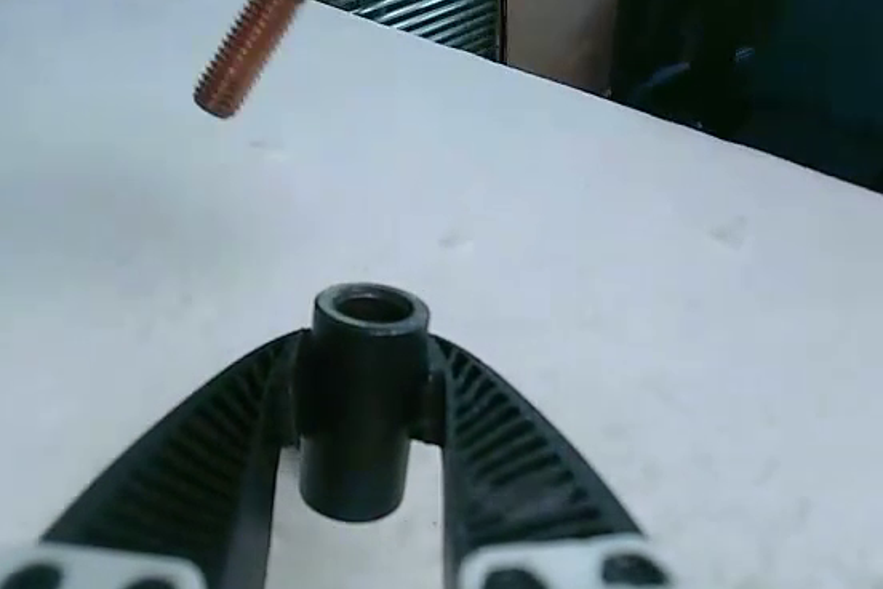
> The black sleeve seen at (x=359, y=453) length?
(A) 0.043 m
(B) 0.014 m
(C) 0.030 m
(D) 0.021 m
(A)
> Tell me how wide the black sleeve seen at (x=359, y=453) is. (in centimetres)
2.2 cm
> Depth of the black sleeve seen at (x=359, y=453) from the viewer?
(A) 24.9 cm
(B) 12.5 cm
(B)
